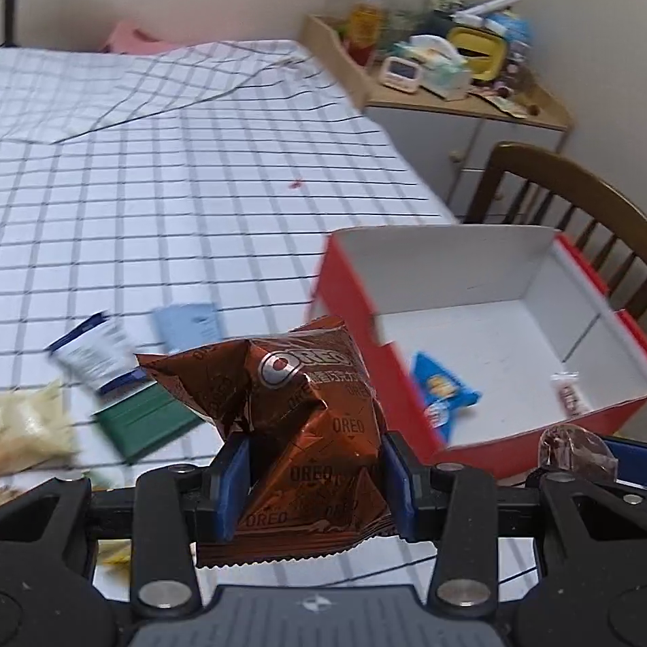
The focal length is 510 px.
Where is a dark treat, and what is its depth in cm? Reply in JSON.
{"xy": [299, 392], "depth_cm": 13.2}
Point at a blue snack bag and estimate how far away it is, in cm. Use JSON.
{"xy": [443, 392], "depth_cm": 41.6}
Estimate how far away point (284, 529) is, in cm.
13.1
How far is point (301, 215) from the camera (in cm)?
62.2
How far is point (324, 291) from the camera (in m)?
0.444
